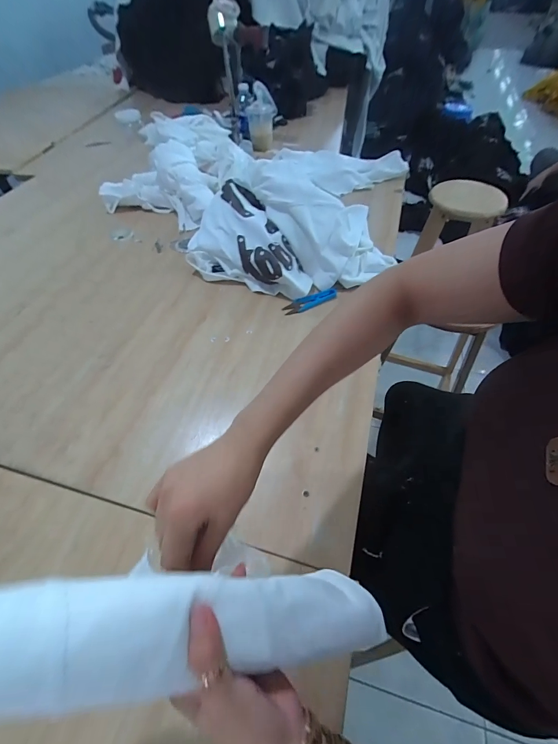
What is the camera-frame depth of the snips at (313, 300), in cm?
67.6
